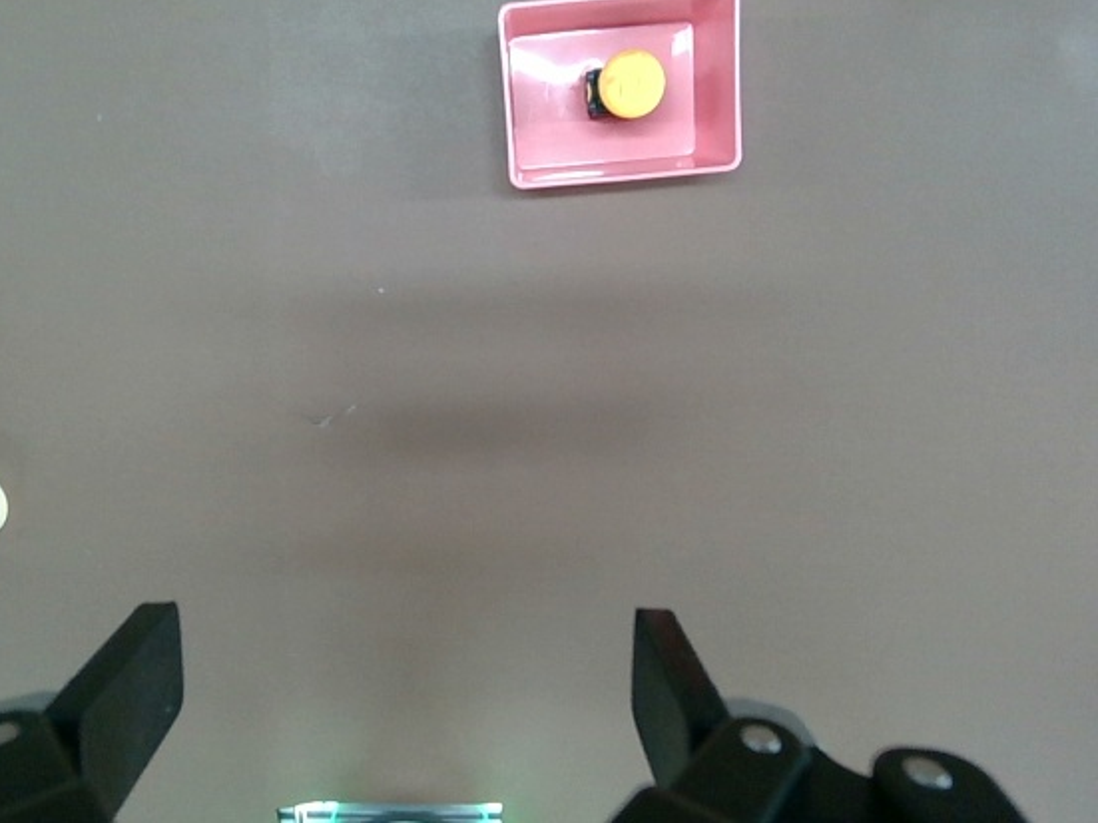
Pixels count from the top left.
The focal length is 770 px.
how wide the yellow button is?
Around 39 mm
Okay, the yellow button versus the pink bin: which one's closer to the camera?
The yellow button
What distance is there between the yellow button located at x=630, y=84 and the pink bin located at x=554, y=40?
Around 95 mm
